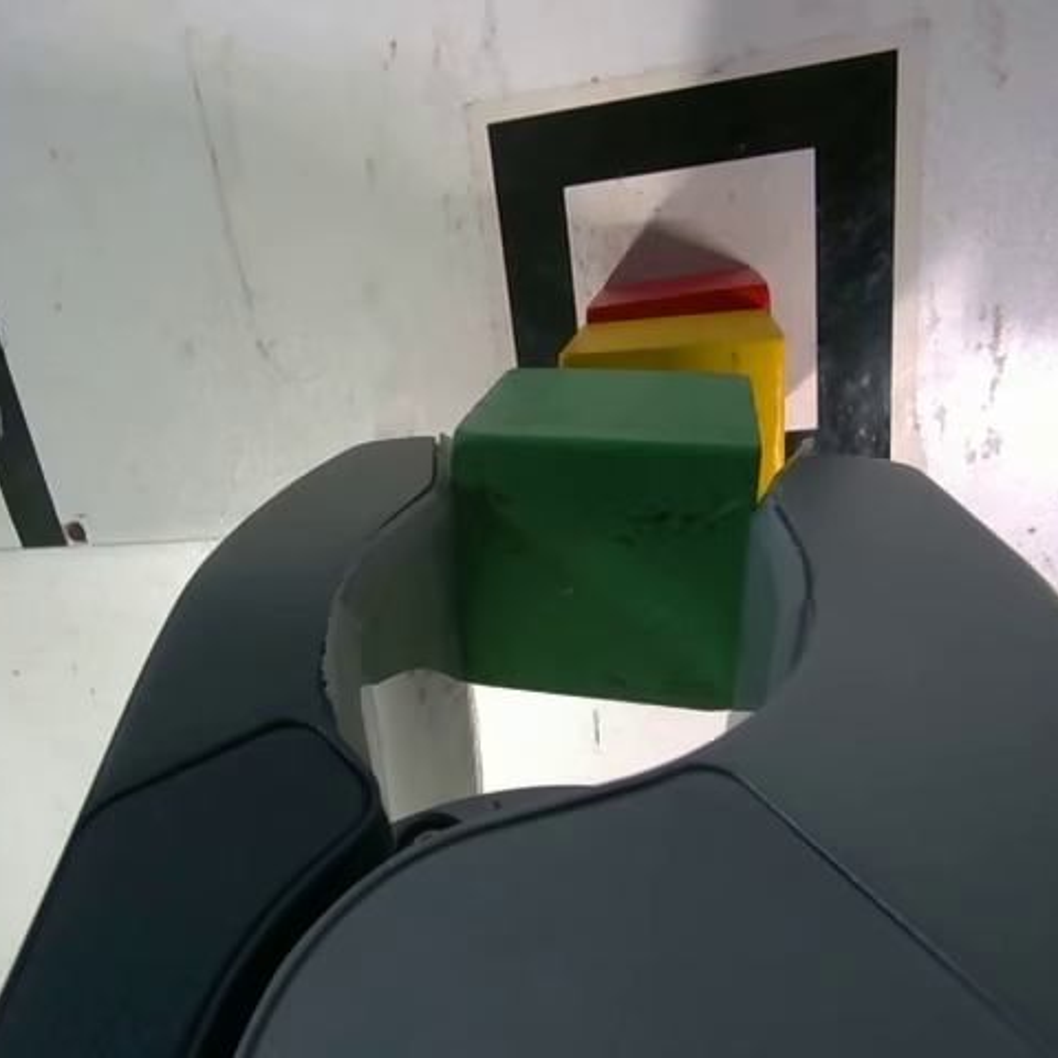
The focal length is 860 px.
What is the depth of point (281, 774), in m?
0.070
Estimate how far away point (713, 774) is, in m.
0.062
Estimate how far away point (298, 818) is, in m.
0.066
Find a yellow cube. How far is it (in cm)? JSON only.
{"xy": [724, 342], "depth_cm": 15.3}
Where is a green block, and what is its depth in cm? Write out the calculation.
Pixel: (602, 483)
Endpoints: (454, 527), (743, 543)
Size in pixels = sqrt((743 - 454)^2 + (543 - 527)^2) = 289 px
Actual size ≈ 3.5 cm
Distance = focal length * actual size / size in pixels = 860 * 3.5 / 289 = 10.4 cm
